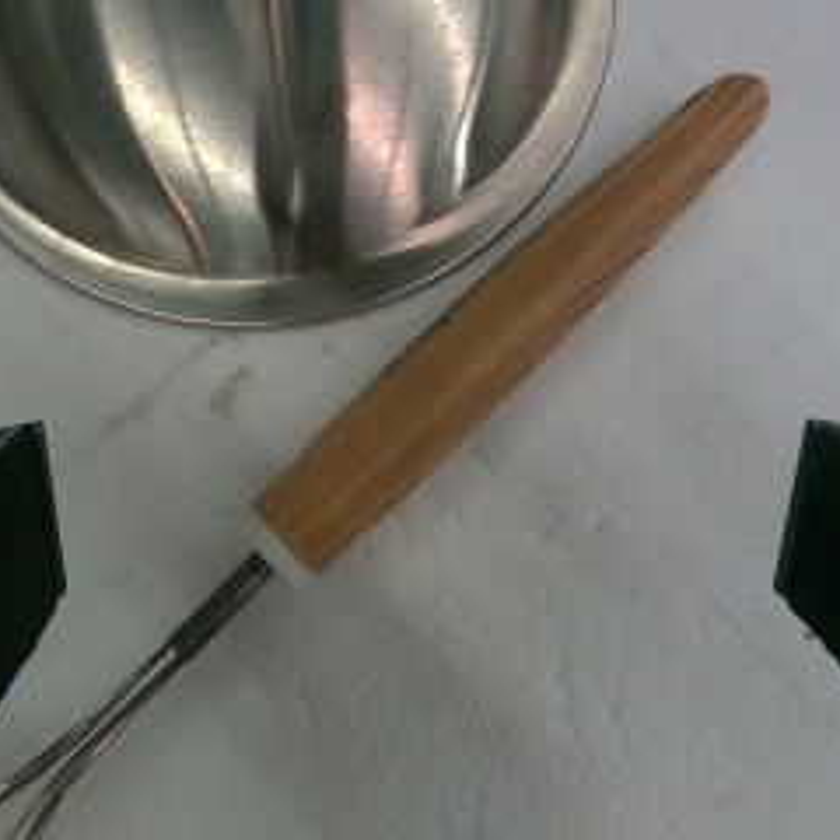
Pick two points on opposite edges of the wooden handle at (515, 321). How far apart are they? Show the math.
Real size ≈ 1.7 cm
Edges: (478, 284), (547, 353)
Size in the image = √((547 - 478)² + (353 - 284)²) = 98 px
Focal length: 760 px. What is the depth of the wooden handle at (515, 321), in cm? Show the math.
Distance = focal length × real size / size in the image = 760 × 1.7 / 98 = 13.2 cm
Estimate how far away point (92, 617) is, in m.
0.14
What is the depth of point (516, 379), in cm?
12.9
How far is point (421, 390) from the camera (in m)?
0.13
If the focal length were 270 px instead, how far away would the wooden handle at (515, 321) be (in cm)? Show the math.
Distance = focal length × real size / size in the image = 270 × 1.7 / 98 = 4.7 cm
